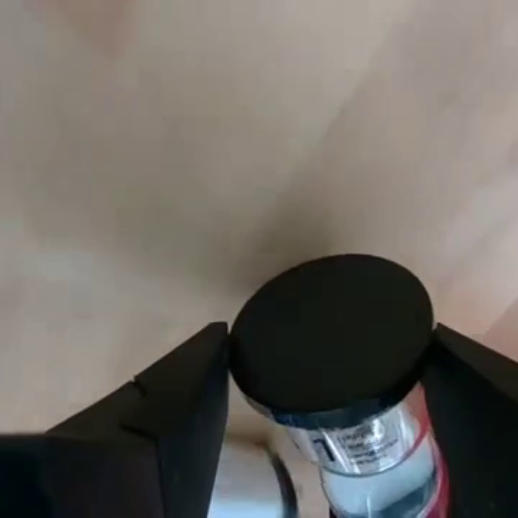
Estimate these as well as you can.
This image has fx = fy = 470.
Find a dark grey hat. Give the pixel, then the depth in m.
This photo doesn't show any dark grey hat.
